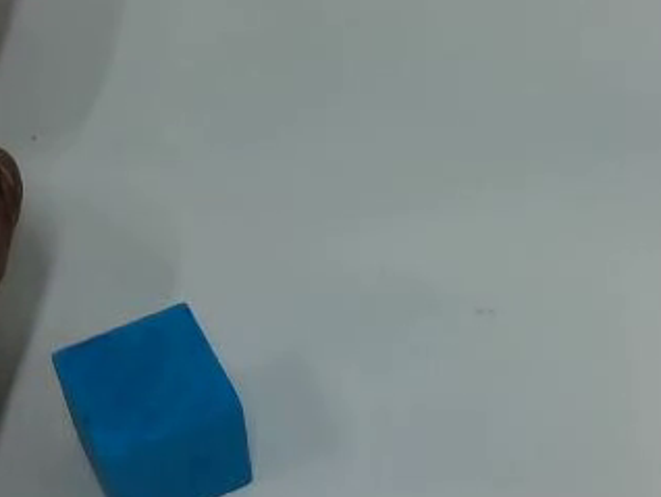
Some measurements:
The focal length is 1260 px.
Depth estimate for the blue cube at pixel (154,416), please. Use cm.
40.6 centimeters.
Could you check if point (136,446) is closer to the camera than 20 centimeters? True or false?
False.
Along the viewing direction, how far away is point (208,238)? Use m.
0.524 meters.
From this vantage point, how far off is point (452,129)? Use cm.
56.3 centimeters.
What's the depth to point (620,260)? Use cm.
51.0 centimeters.
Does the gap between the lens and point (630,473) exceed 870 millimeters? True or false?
False.
